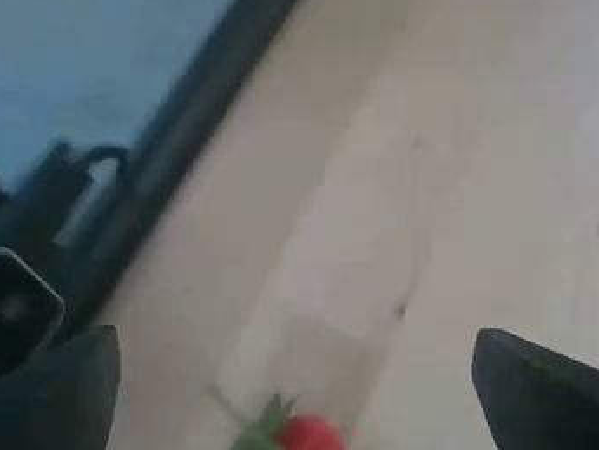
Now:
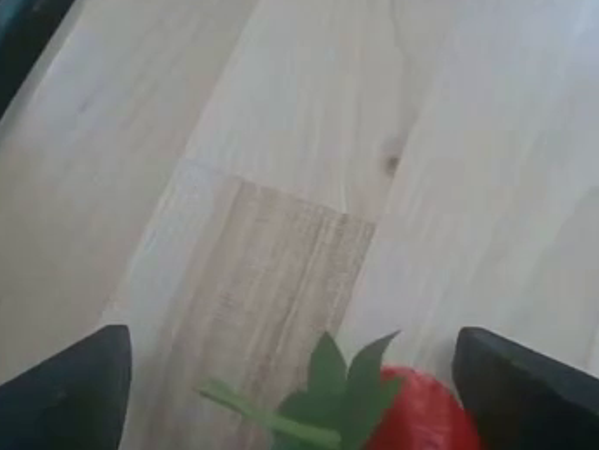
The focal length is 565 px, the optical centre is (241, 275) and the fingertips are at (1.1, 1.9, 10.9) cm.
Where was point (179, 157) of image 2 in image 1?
[260, 293]
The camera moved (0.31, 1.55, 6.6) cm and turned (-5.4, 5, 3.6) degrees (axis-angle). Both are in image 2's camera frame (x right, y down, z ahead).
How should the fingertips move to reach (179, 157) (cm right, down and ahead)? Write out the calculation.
In image 1: (260, 293)
Lens distortion: small
With the camera's turn undone = (260, 293) rotated by (5.4, -5, -3.6) degrees = (210, 240)
Disparity in y = 240 − 157 = 83 px
Pixels from centre = 240 − 275 = -35 px
Depth = (focal length × move down − pixels from centre × move ahead) ÷ disparity = (565 × 1.55 − (-35) × 6.6) ÷ 83 = (875.75 − (-231)) ÷ 83 = 1106.75 ÷ 83 = 13.3 cm
Right of the camera = (x − centre x) × depth ÷ focal length = (179 − 241) × 13.3 ÷ 565 = -1.5 cm
Down from the camera = (y − centre y) × depth ÷ focal length = (157 − 275) × 13.3 ÷ 565 = -2.8 cm
Offset = (right, down, depth) − fingertips = (-1.5, -2.8, 13.3) − (1.1, 1.9, 10.9) = (-2.6, -4.7, 2.4) cm
Between the fingers? no
